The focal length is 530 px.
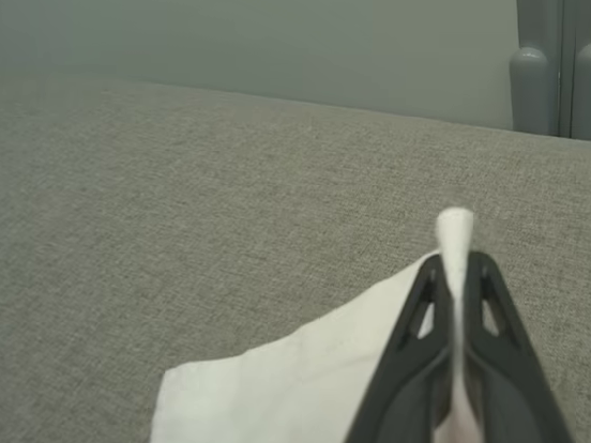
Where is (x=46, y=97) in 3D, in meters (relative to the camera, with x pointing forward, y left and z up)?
(0.342, 0.136, 0.070)

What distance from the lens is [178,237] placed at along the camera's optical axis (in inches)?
8.86

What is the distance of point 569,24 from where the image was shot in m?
0.419

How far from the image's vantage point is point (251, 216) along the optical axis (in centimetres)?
22.1

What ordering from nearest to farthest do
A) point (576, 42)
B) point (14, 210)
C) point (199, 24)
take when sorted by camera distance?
point (14, 210), point (576, 42), point (199, 24)

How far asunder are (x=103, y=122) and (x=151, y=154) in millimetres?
50

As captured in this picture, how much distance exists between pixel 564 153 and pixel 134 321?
176 mm

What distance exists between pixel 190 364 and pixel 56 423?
4.4cm

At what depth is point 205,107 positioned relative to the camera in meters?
0.289

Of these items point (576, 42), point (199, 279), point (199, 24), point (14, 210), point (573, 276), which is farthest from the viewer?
point (199, 24)

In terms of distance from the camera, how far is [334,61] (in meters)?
0.599

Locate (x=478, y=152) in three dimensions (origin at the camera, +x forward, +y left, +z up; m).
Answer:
(0.214, -0.076, 0.030)

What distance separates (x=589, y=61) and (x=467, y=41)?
11.8 centimetres

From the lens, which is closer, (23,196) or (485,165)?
(485,165)

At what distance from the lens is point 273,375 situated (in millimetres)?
169

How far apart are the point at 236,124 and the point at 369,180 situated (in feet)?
0.273

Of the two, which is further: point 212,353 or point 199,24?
point 199,24

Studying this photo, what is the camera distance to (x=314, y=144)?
0.245 meters

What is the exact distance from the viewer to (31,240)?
25.2 centimetres

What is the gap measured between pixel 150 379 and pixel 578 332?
13.6 centimetres

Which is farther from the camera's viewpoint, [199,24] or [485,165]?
[199,24]

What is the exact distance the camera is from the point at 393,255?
185 millimetres

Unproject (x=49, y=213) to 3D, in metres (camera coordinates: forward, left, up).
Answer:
(0.261, 0.102, 0.003)
